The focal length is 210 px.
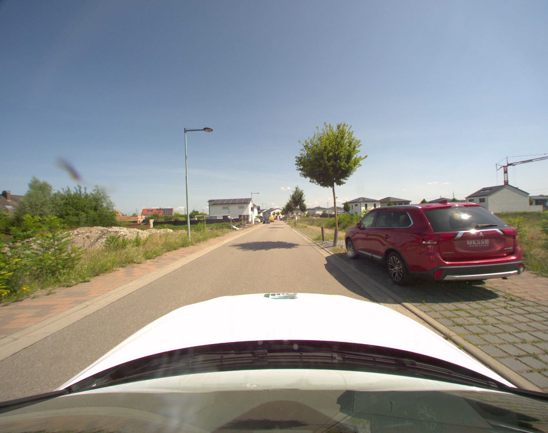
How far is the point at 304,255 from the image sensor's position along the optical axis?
783cm

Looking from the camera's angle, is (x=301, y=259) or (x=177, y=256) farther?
(x=177, y=256)

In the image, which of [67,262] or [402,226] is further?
[67,262]

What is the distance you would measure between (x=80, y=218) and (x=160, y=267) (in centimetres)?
4116

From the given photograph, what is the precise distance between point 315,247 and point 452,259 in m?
6.57

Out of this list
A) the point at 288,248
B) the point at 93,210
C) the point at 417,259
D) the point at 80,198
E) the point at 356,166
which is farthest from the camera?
the point at 93,210

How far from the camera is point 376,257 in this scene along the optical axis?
5.19m

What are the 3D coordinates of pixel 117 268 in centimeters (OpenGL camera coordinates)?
(-480, -158, -615)

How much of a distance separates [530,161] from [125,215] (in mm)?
150145

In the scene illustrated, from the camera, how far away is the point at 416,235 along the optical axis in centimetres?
368

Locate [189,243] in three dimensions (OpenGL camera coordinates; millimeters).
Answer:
(-4601, -1476, -10726)

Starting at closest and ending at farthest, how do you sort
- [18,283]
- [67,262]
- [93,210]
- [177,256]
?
[18,283], [67,262], [177,256], [93,210]

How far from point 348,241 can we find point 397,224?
9.58ft

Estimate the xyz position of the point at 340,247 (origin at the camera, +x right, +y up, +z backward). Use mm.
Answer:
(2680, -1364, -8841)

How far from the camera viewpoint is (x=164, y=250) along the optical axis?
8796mm

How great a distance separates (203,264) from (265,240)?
692 cm

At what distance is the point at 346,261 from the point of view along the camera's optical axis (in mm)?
6603

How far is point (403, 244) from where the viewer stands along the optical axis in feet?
13.0

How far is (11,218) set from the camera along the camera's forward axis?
30121mm

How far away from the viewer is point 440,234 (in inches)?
137

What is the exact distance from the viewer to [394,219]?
14.8 feet

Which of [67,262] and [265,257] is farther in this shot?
[265,257]

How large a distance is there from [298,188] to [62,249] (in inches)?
1087
